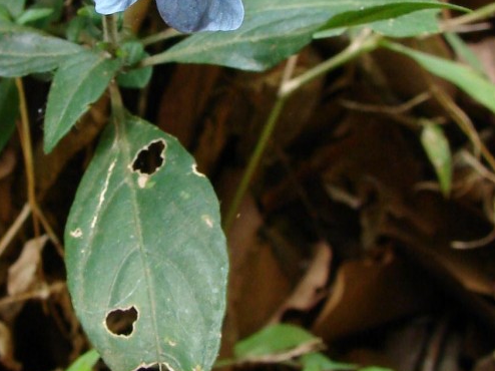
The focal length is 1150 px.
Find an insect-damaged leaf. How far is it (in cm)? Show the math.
Pixel: (147, 254)
Edge pixels: (126, 114), (162, 365)
Size in pixels = sqrt((162 - 126)**2 + (365 - 114)**2) = 254 px
Real size ~ 4.7 cm
Depth = focal length * real size / size in pixels = 1150 * 4.7 / 254 = 21.3 cm
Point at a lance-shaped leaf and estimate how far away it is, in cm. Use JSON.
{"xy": [308, 17], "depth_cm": 23.0}
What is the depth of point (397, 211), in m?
0.348
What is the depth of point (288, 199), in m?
0.343
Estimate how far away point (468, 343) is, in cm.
35.9
